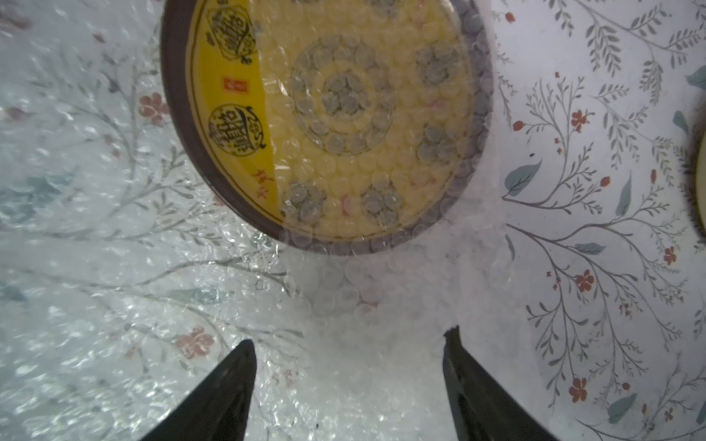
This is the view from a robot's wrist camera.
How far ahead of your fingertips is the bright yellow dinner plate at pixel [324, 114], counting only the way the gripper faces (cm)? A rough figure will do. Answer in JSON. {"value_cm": 7}
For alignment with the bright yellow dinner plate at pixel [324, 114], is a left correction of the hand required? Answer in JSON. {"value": true}
